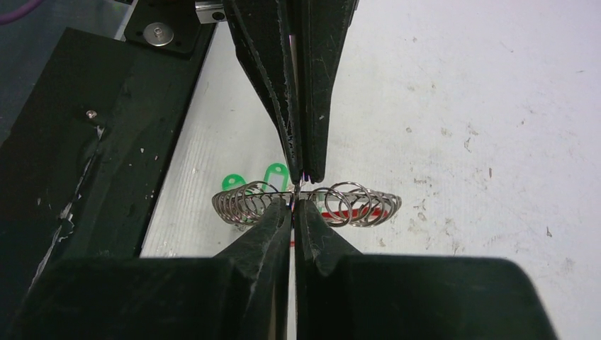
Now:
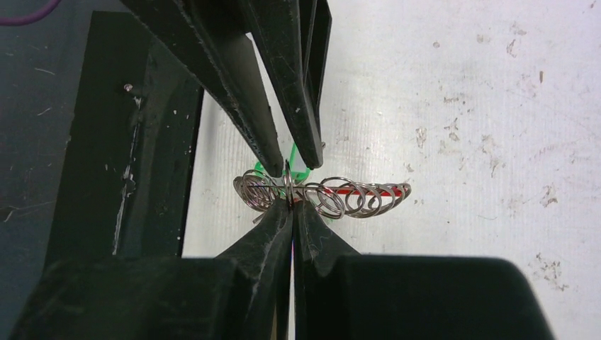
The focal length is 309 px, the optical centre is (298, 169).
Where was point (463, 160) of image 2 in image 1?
[430, 240]
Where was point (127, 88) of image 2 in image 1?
[90, 115]
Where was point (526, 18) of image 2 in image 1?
[478, 121]
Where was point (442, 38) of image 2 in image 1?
[414, 125]
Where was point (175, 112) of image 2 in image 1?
[142, 150]
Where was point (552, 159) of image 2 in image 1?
[501, 247]
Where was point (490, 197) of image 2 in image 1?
hidden
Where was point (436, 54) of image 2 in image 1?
[409, 138]
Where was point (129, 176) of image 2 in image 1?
[67, 216]
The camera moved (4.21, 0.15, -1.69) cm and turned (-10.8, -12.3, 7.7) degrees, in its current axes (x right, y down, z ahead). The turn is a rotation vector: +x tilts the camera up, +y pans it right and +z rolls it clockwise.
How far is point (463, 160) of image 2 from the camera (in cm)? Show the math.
Match in image 1: (430, 240)
Lens distortion: small
Corrected for the turn = (430, 240) rotated by (10.8, 12.3, -7.7) degrees = (519, 161)
Shift in x = 519 - 463 = 56 px
Pixels from centre = 519 - 298 = 221 px
Depth = (focal length × move right - pixels from centre × move ahead) / shift = (309 × 4.21 - 221 × (-1.69)) / 56 = (1300.89 - (-373.49)) / 56 = 1674.38 / 56 = 29.9 cm
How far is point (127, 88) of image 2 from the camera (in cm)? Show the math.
Match in image 1: (90, 115)
Lens distortion: small
Corrected for the turn = (90, 115) rotated by (10.8, 12.3, -7.7) degrees = (161, 85)
Shift in x = 161 - 127 = 34 px
Pixels from centre = 161 - 298 = -137 px
Depth = (focal length × move right - pixels from centre × move ahead) / shift = (309 × 4.21 - (-137) × (-1.69)) / 34 = (1300.89 - 231.53) / 34 = 1069.36 / 34 = 31.5 cm
